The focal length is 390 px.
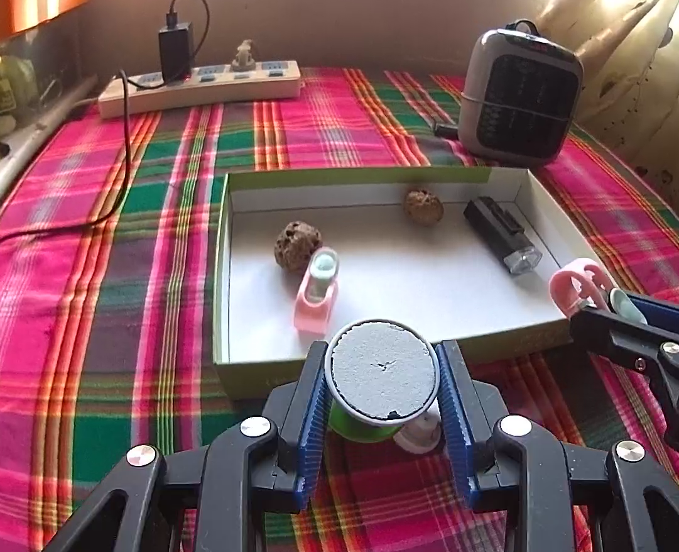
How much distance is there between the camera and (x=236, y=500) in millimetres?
59

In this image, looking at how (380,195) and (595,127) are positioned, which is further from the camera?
(595,127)

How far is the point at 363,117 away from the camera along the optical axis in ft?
1.307

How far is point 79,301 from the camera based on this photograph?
8.28 inches

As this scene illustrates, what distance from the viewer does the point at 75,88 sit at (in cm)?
45.7

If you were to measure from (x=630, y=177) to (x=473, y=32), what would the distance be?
1.166 feet

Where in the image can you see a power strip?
[200,87]

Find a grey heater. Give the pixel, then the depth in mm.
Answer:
(518,95), 302 mm

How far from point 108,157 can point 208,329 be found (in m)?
0.238

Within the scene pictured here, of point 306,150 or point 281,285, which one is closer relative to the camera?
point 281,285

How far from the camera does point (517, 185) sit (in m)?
0.295

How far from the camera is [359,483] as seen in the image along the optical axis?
160 millimetres

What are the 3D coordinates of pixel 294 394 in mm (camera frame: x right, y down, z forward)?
(-12, 29, 93)

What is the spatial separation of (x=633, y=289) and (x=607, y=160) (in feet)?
0.877

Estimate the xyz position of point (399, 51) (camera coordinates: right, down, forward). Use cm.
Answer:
(9.0, -36.7, 55.3)

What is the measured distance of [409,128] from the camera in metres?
0.389

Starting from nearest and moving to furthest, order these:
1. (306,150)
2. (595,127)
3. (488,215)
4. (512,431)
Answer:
(512,431) < (488,215) < (306,150) < (595,127)

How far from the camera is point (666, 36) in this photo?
442 millimetres

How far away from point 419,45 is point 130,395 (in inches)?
24.52
